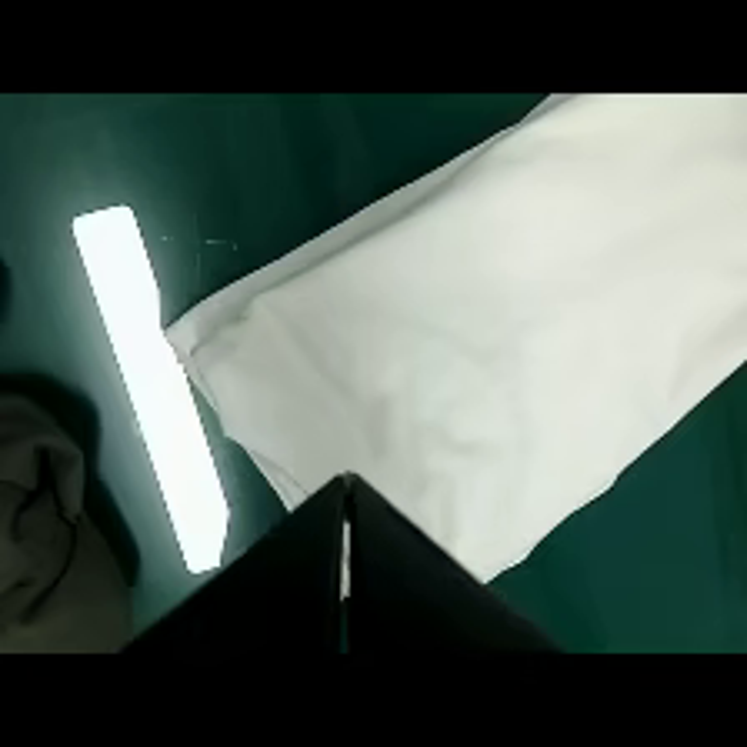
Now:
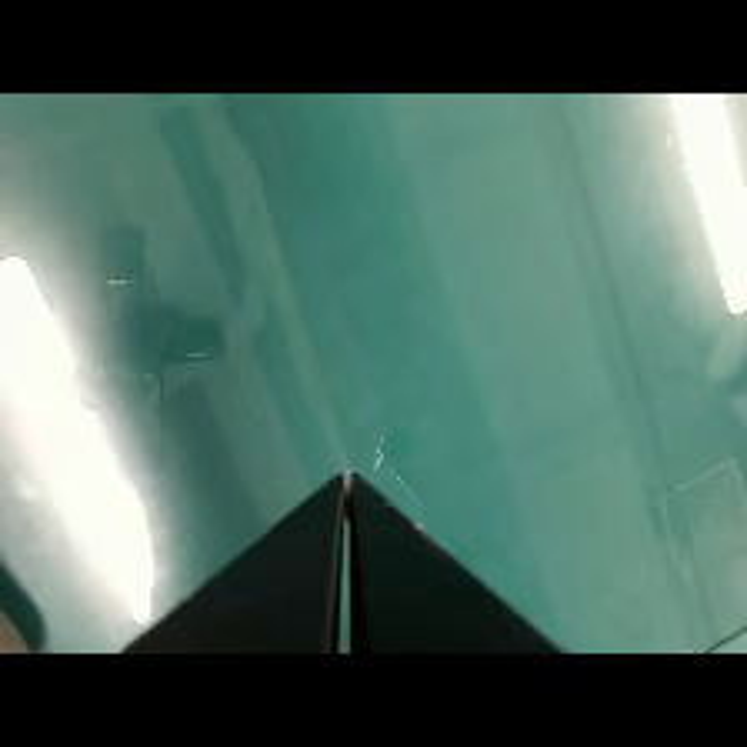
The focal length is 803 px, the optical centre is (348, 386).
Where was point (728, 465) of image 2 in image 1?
out of view
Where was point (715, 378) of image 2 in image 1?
out of view
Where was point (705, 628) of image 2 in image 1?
out of view
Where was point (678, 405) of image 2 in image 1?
out of view
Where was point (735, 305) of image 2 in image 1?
out of view
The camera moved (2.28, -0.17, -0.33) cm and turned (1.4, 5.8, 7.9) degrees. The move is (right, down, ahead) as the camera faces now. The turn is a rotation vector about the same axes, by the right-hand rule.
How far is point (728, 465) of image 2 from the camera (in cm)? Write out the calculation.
Match in image 1: out of view, so can't triangulate
Estimated depth ≈ 51.4 cm
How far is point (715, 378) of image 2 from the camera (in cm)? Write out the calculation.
Match in image 1: out of view, so can't triangulate
Estimated depth ≈ 50.2 cm
